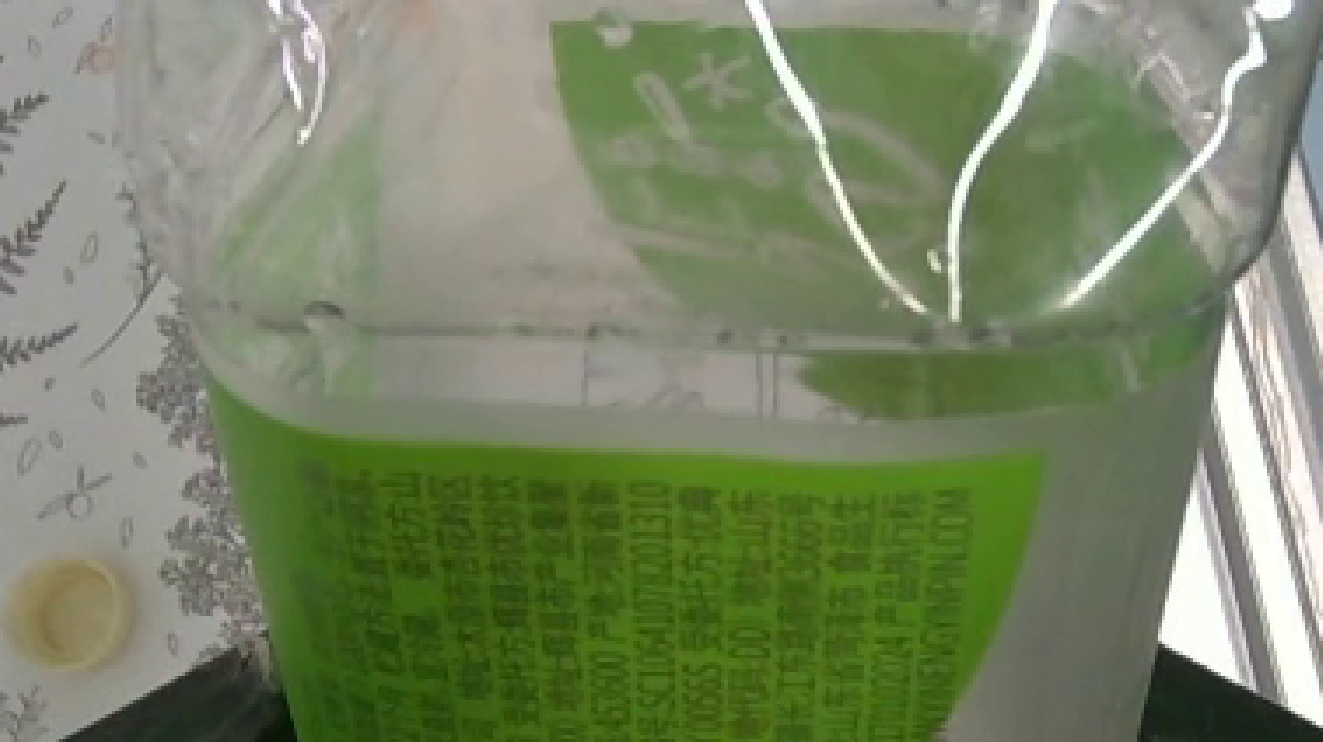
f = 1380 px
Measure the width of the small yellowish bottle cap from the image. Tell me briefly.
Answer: The width across the small yellowish bottle cap works out to 0.033 m.
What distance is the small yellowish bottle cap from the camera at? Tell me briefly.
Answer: The small yellowish bottle cap has a depth from the camera of 0.358 m.
